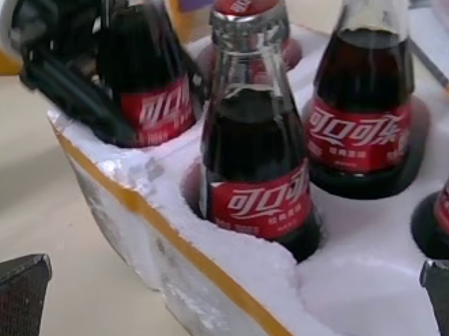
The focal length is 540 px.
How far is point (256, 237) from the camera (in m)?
0.237
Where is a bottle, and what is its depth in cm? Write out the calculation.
Location: (253, 143)
Edge pixels: (203, 135), (299, 120)
Size in pixels = √((299 - 203)² + (135 - 120)²) = 97 px
Real size ≈ 4.0 cm
Distance from the camera = focal length × real size / size in pixels = 540 × 4.0 / 97 = 22.3 cm
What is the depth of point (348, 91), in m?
0.238
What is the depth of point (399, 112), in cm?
23.9
